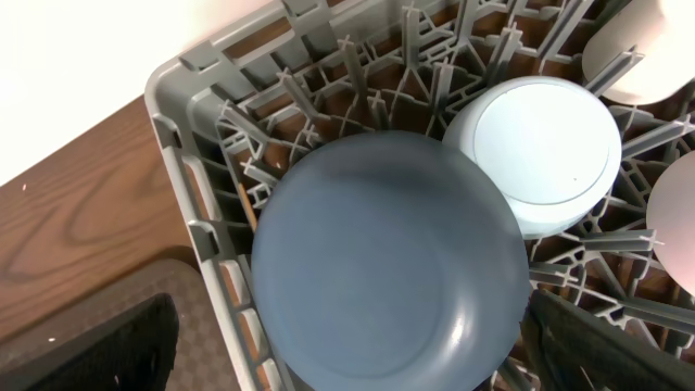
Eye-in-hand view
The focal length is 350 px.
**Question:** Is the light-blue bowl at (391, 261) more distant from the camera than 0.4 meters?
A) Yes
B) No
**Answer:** B

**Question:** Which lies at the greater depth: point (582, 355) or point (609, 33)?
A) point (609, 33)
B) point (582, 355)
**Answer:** A

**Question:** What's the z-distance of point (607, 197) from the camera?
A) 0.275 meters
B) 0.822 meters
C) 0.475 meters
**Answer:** A

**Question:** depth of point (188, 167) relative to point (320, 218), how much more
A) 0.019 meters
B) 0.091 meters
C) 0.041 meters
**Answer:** B

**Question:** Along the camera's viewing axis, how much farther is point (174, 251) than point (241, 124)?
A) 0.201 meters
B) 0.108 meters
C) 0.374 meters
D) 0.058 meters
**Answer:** D

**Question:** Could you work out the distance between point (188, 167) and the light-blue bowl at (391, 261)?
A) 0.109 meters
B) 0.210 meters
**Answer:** B

